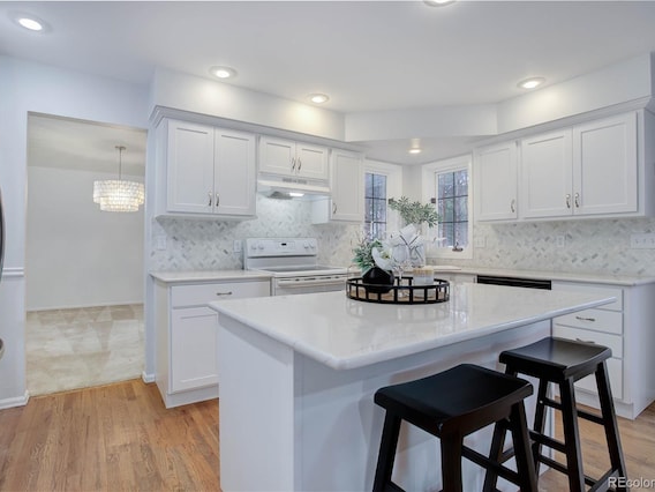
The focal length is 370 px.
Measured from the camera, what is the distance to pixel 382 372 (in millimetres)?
1295

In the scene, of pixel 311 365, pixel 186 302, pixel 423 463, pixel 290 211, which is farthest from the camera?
pixel 290 211

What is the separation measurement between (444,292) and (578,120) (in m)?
2.29

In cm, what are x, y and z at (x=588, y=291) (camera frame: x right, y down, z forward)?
(182, 32, 268)

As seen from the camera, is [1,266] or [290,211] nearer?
[1,266]

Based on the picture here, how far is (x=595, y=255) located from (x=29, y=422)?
14.3 feet

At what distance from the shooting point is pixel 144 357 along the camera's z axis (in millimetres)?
3439

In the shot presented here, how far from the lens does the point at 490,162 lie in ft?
12.1

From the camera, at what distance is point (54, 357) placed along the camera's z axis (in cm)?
357

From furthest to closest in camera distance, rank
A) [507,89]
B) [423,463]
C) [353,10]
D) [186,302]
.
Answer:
[507,89] → [186,302] → [353,10] → [423,463]

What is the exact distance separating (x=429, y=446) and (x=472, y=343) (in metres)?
0.44

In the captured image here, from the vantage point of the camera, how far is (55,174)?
592 cm

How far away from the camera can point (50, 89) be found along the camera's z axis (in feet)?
8.95

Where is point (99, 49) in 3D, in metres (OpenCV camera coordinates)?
(-1.55, -1.33, 2.48)

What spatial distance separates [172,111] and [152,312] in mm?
1657

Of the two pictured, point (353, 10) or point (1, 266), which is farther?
point (353, 10)

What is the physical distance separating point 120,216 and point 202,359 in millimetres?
4914

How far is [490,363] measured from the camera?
167cm

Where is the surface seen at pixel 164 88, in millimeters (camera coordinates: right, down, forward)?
(-1225, -1179, 2754)

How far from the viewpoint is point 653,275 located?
113 inches

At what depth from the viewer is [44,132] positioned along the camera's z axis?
422 cm

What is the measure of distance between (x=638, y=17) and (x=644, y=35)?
253 millimetres

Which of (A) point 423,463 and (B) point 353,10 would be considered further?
(B) point 353,10
